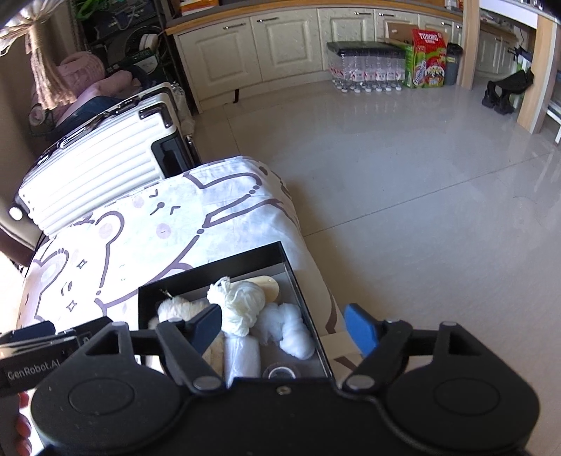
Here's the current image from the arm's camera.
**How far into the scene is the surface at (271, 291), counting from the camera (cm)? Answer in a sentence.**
The surface at (271, 291) lies at roughly 31.6 centimeters from the camera.

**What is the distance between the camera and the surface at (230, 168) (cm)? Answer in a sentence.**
The depth of the surface at (230, 168) is 53.3 centimeters.

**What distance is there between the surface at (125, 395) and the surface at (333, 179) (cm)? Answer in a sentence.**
The distance of the surface at (125, 395) from the surface at (333, 179) is about 74.6 centimeters.

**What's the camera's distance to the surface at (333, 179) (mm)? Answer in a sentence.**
Looking through the camera, the surface at (333, 179) is about 736 millimeters away.

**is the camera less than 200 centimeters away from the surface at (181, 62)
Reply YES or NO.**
YES

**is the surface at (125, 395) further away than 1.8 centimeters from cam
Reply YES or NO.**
YES

